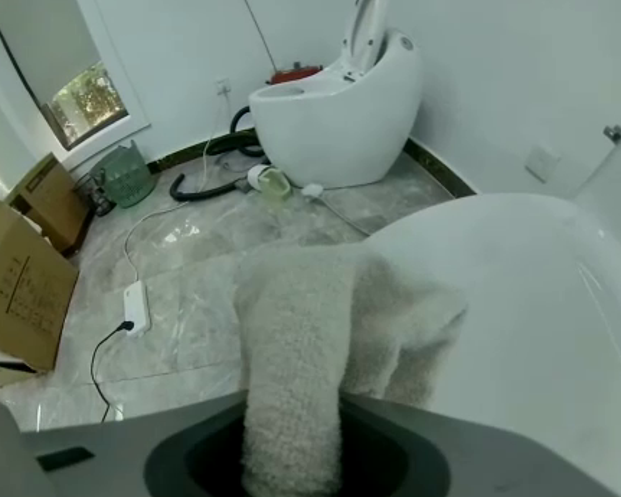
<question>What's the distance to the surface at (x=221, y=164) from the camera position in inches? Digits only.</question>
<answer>49.6</answer>
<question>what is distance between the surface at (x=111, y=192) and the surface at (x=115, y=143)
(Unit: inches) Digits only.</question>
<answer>16.8</answer>
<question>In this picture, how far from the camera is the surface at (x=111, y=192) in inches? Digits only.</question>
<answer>39.6</answer>
